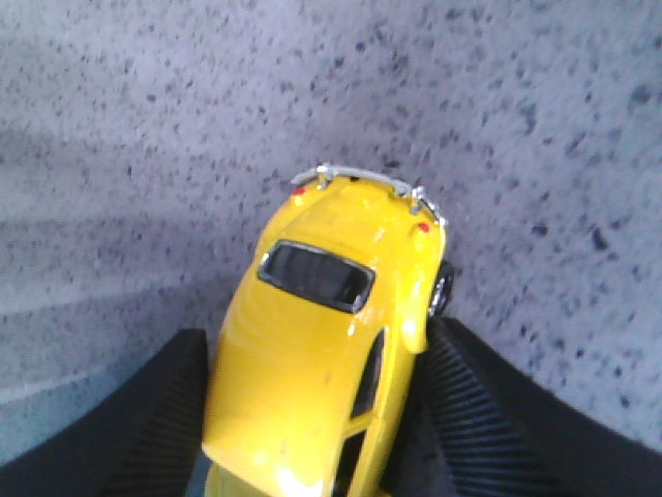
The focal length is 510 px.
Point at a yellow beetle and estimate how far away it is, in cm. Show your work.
Location: (343, 284)
Edges: (227, 314), (411, 372)
Size in the image = √((411 - 227)² + (372 - 314)²) = 193 px
Actual size ≈ 4.1 cm
Depth = focal length · actual size / size in the image = 510 · 4.1 / 193 = 10.8 cm
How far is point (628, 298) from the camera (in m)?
0.111
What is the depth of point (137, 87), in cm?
18.3
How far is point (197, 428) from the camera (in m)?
0.102
